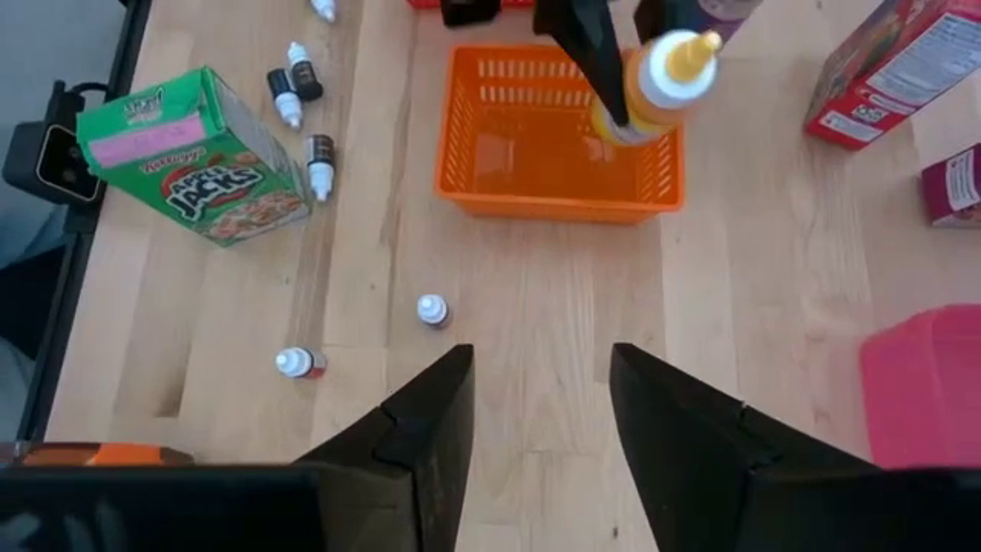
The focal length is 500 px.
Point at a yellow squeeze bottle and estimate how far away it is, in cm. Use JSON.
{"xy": [669, 74], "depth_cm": 20.1}
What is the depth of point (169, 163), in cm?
26.5
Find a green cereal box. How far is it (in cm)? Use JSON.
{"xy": [178, 146], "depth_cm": 25.2}
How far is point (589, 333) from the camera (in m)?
0.34
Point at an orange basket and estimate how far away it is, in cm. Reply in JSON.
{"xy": [526, 163], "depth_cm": 36.9}
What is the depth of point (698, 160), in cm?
36.4
